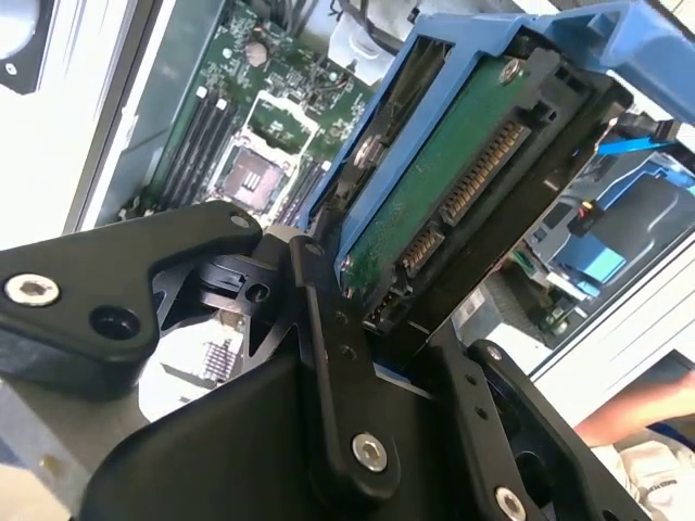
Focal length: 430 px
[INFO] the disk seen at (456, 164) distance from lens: 0.096 metres
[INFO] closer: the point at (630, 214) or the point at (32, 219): the point at (630, 214)
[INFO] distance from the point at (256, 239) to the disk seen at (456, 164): 0.051 metres
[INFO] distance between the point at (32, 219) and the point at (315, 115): 0.370 metres
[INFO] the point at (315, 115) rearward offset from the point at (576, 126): 0.354 metres
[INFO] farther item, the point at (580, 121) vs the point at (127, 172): the point at (127, 172)
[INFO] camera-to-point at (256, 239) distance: 0.109 metres
